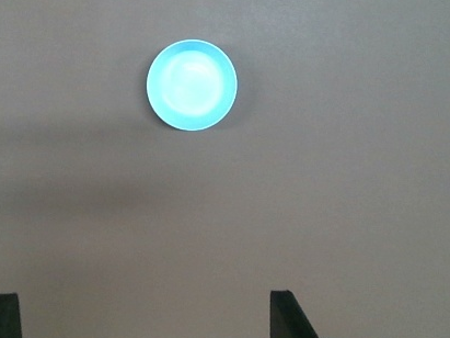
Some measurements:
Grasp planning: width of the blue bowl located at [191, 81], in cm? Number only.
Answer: 12.2
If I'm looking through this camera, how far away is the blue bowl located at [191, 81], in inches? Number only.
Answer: 23.5
